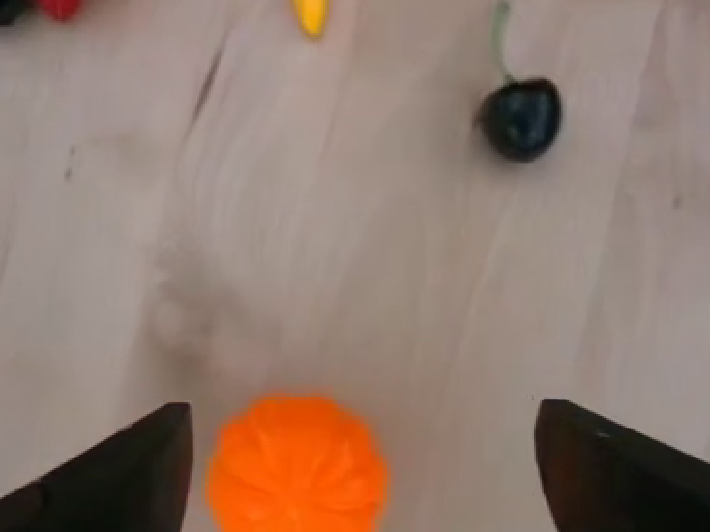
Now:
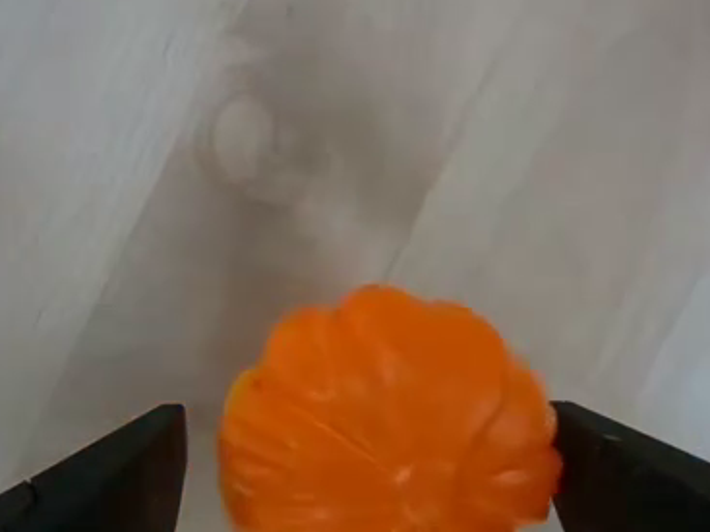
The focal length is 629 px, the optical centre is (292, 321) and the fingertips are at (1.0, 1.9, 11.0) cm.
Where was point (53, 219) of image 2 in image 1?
[77, 389]
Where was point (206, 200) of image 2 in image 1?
[156, 360]
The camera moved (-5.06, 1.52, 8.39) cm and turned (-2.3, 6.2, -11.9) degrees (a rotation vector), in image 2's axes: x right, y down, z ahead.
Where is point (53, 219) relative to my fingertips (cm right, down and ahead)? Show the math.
In image 1: (77, 389)
Lens distortion: small
With the camera's turn undone = (77, 389) rotated by (2.3, -6.2, 11.9) degrees = (-9, 311)
Disparity in y = 311 − 219 = 92 px
Pixels from centre = 311 − 321 = -10 px
Depth = (focal length × move down − pixels from centre × move ahead) ÷ disparity = (629 × 1.52 − (-10) × 8.39) ÷ 92 = (956.08 − (-83.9)) ÷ 92 = 1039.98 ÷ 92 = 11.3 cm
Right of the camera = (x − centre x) × depth ÷ focal length = (53 − 292) × 11.3 ÷ 629 = -4.3 cm
Down from the camera = (y − centre y) × depth ÷ focal length = (219 − 321) × 11.3 ÷ 629 = -1.8 cm
Offset = (right, down, depth) − fingertips = (-4.3, -1.8, 11.3) − (1.0, 1.9, 11.0) = (-5.3, -3.7, 0.3) cm
Would the fingertips close on that exact spot? no
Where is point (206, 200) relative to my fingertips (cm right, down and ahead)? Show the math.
In image 1: (156, 360)
Lens distortion: small
With the camera's turn undone = (156, 360) rotated by (2.3, -6.2, 11.9) degrees = (81, 299)
Disparity in x = 81 − 206 = -125 px
Pixels from centre = 81 − 292 = -211 px
Depth = (focal length × move right − pixels from centre × move ahead) ÷ disparity = (629 × (-5.06) − (-211) × 8.39) ÷ (-125) = (-3182.74 − (-1770.29)) ÷ (-125) = -1412.45 ÷ (-125) = 11.3 cm
Right of the camera = (x − centre x) × depth ÷ focal length = (206 − 292) × 11.3 ÷ 629 = -1.5 cm
Down from the camera = (y − centre y) × depth ÷ focal length = (200 − 321) × 11.3 ÷ 629 = -2.2 cm
Offset = (right, down, depth) − fingertips = (-1.5, -2.2, 11.3) − (1.0, 1.9, 11.0) = (-2.5, -4.1, 0.3) cm
Would the fingertips close on that exact spot? no
